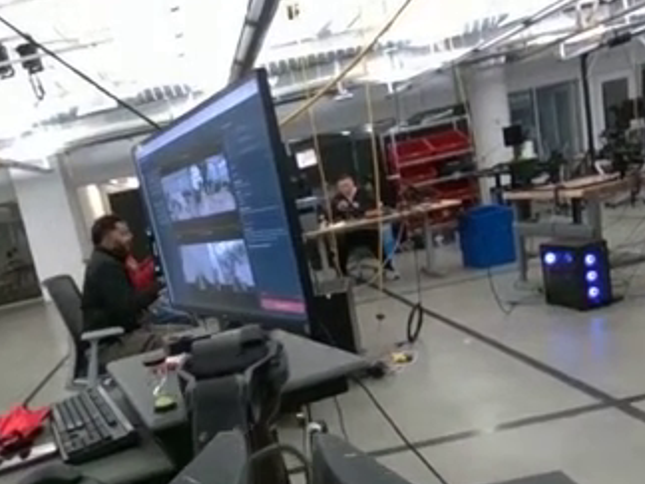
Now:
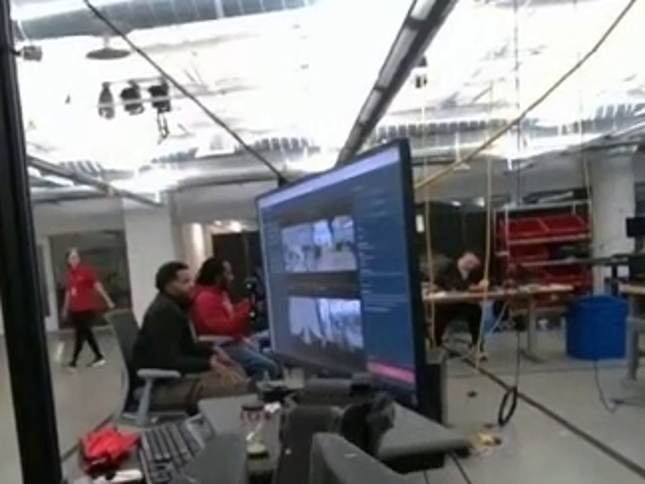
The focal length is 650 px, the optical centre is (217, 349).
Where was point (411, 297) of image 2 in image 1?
[290, 229]
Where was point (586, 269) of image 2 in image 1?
[472, 182]
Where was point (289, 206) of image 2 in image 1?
[164, 153]
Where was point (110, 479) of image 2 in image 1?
[25, 457]
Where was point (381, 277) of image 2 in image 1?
[260, 213]
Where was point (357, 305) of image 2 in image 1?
[242, 245]
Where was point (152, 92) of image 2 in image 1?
[20, 52]
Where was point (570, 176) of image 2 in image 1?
[447, 93]
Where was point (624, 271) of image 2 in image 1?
[506, 180]
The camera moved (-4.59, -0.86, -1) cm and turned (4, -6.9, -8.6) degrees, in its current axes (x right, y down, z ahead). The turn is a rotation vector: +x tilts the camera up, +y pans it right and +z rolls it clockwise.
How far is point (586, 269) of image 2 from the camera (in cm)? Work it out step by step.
In image 1: (472, 182)
Lens distortion: small
Without the rotation = (472, 182) rotated by (-4, 6.9, 8.6) degrees = (583, 269)
Shift in x = 583 − 586 = -3 px, too small to triangulate
Depth ≈ 592.9 cm
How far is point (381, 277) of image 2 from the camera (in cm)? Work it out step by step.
In image 1: (260, 213)
Lens distortion: small
Without the rotation = (260, 213) rotated by (-4, 6.9, 8.6) degrees = (355, 272)
Shift in x = 355 − 381 = -26 px
Pixels from centre = 355 − 217 = 138 px
Depth = (focal length × move right − pixels from centre × move ahead) ÷ shift = (650 × (-4.59) − 138 × (-1)) ÷ (-26) = (-2983.5 − (-138)) ÷ (-26) = -2845.5 ÷ (-26) = 109.4 cm
